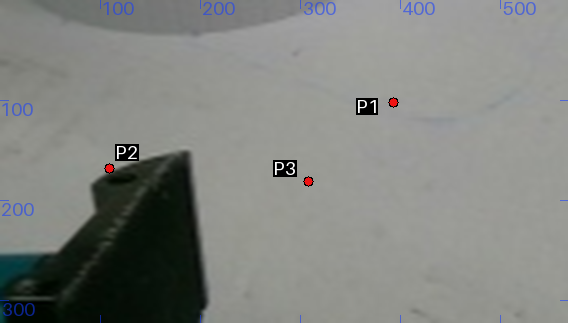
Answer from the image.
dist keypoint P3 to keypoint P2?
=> 59mm
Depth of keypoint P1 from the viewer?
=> 226mm
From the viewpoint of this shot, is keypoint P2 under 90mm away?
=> no
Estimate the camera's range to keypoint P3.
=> 206mm
